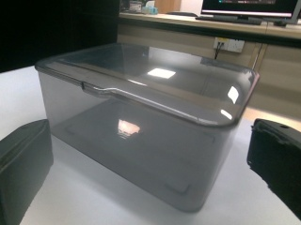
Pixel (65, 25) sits 4ft from the camera.
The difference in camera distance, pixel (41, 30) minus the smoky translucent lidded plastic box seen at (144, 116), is 3ft.
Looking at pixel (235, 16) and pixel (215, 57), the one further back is pixel (235, 16).
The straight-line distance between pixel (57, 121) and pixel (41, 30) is 4ft.
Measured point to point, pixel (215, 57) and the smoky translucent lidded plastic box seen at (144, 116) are 4ft apart.
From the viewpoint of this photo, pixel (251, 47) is 4ft away.
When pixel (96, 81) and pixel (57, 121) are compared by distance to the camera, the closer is pixel (96, 81).
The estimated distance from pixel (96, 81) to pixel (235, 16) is 6ft.
